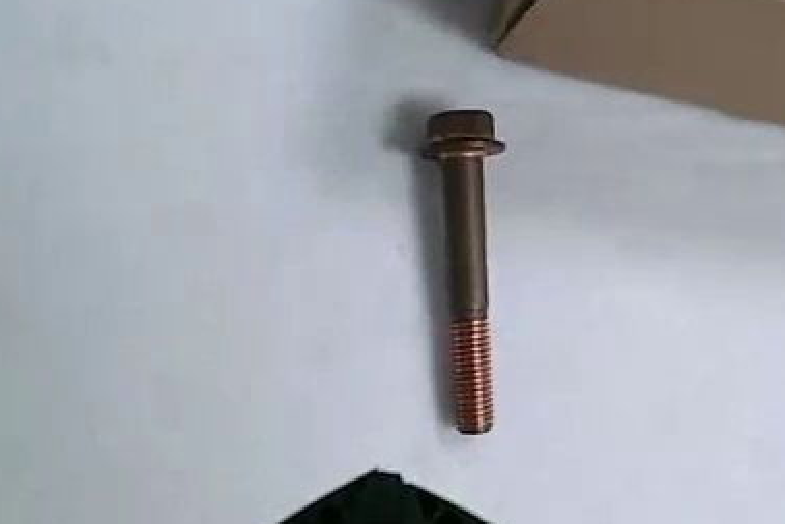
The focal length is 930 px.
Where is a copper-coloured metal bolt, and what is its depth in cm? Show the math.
Position in the image: (464, 268)
Endpoints: (463, 110), (463, 431)
Span in pixels = 431 - 110 = 321 px
True span ≈ 7.7 cm
Distance = focal length · true span / span in pixels = 930 · 7.7 / 321 = 22.3 cm
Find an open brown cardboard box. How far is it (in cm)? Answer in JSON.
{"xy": [781, 46], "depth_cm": 20.1}
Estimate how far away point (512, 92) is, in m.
0.240
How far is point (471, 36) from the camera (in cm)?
24.0
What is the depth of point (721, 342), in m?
0.247
